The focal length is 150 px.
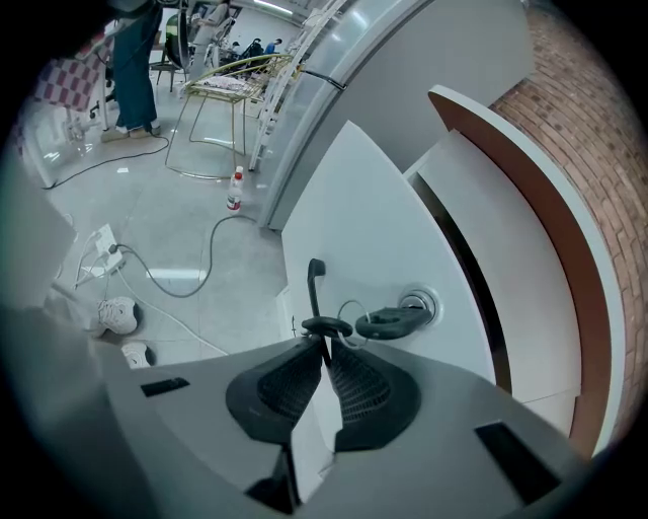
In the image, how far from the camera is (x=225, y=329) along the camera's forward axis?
1.536 feet

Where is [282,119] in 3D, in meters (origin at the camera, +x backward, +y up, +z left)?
(-0.534, 0.633, 0.201)

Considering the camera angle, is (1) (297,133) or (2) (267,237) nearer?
(1) (297,133)

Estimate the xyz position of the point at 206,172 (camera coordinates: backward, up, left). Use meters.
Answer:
(-0.724, 0.534, 0.752)

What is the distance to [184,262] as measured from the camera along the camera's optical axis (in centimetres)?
48.5

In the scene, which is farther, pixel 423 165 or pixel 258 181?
pixel 258 181

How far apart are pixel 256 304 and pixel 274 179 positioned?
490mm

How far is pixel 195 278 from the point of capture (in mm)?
488

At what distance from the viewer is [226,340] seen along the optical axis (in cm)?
45.4

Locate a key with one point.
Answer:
[391,323]

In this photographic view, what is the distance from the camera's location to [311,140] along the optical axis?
399 mm

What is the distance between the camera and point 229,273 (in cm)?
57.5

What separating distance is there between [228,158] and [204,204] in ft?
1.673

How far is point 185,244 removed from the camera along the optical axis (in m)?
0.513

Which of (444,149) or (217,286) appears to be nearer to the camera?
(444,149)

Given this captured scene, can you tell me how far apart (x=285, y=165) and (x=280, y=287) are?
499 mm

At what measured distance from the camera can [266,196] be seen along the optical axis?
587mm

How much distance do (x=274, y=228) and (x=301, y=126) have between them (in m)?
0.511
